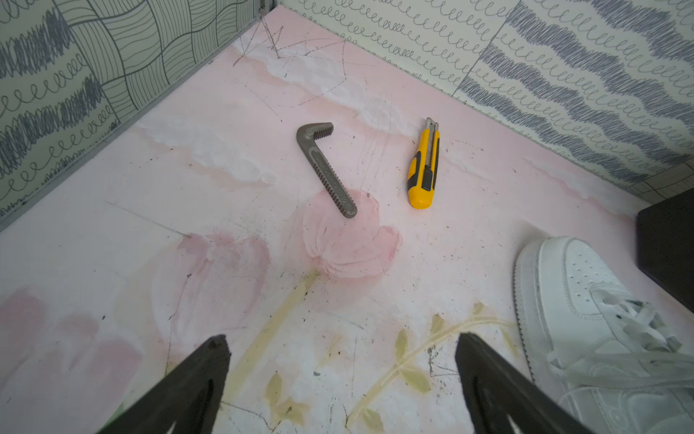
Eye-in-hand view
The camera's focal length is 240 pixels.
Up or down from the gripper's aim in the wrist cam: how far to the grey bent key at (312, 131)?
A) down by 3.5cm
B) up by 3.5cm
B
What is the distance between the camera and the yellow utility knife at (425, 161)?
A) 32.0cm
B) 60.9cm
A
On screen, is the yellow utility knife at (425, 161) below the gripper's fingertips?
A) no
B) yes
A
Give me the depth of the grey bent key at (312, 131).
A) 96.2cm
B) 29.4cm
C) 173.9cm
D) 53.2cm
B
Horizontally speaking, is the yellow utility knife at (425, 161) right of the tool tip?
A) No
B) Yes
B
